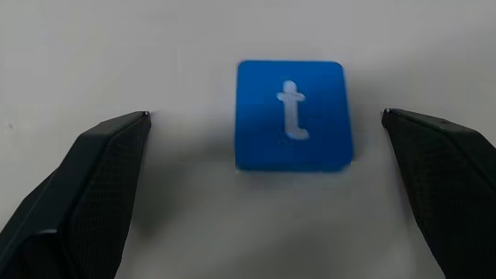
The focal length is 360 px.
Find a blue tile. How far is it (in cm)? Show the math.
Position in the image: (292, 116)
Edge pixels: (236, 116), (348, 116)
Span in pixels = 348 − 236 = 112 px
Real span ≈ 3.3 cm
Depth = focal length × real span ÷ span in pixels = 360 × 3.3 ÷ 112 = 10.6 cm
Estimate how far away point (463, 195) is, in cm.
6.8
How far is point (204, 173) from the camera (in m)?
0.10
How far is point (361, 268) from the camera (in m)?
0.09
